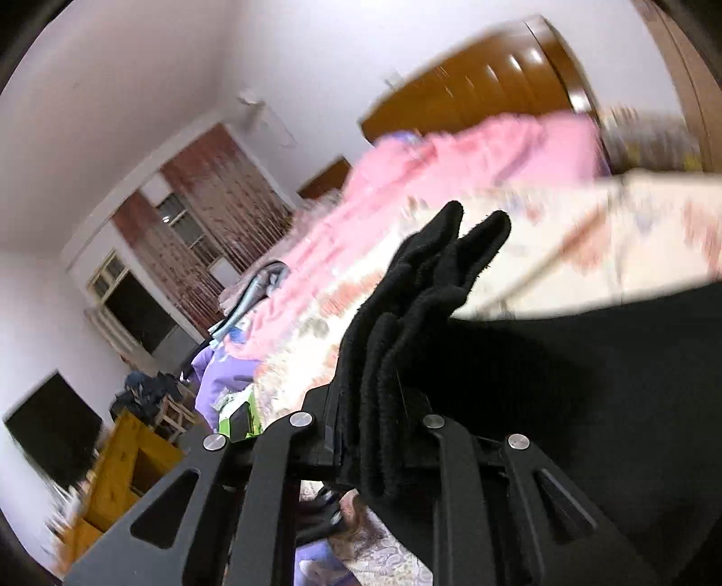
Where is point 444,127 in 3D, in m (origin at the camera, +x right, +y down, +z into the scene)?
(0.539, -1.136, 1.530)

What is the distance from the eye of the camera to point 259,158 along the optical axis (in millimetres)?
3784

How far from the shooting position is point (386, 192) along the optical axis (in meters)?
1.246

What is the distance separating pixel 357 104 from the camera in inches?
79.39

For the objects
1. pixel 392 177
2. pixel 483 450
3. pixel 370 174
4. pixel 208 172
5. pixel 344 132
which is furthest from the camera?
pixel 208 172

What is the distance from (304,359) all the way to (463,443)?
0.442m

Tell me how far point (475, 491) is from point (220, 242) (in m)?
4.292

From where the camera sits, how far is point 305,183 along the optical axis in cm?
353.9

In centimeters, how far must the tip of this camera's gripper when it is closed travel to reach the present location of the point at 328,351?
34.7

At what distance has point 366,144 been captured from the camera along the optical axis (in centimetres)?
234.9

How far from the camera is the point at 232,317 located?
992mm

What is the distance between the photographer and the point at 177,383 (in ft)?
8.765

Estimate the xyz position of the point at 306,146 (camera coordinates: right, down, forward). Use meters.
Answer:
(-0.675, -1.836, 2.937)

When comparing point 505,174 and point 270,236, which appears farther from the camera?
point 270,236

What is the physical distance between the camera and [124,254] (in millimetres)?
2971

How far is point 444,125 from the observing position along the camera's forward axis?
1517 millimetres

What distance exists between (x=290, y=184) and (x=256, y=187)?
1.799ft

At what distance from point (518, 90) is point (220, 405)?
6.326ft

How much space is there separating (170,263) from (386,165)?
3501 mm

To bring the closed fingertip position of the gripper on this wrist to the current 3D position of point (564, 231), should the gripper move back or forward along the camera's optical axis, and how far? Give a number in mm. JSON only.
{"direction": "forward", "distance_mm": 169}

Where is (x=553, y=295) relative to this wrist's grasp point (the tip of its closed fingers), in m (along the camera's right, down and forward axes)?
(0.206, -0.040, 0.121)

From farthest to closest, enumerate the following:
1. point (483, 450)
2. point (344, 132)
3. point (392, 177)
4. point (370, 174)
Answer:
1. point (344, 132)
2. point (370, 174)
3. point (392, 177)
4. point (483, 450)

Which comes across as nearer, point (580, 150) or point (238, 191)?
point (580, 150)

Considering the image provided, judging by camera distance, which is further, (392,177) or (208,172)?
(208,172)

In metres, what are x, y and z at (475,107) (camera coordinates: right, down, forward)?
(0.675, -1.146, 1.277)

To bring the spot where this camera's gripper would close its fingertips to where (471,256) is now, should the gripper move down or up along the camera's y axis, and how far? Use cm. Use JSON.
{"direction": "up", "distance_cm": 5.1}

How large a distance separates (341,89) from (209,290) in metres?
3.207
